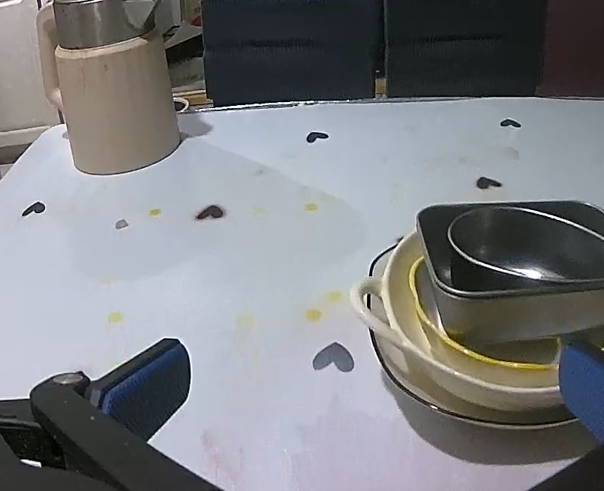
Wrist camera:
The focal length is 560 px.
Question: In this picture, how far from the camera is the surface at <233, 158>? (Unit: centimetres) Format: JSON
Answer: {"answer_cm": 68.5}

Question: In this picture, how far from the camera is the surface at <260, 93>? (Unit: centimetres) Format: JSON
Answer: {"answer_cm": 124.4}

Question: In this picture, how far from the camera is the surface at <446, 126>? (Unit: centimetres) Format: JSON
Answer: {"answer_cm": 72.4}

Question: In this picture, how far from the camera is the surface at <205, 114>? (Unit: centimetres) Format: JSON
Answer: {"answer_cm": 81.4}

